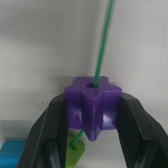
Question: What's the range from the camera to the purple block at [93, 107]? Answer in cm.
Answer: 7.4 centimeters

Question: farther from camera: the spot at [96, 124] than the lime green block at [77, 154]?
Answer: no

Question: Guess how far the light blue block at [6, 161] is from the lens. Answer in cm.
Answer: 9.5 centimeters

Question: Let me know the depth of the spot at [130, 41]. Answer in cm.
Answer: 8.5 centimeters

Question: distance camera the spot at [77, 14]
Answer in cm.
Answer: 7.9 centimeters

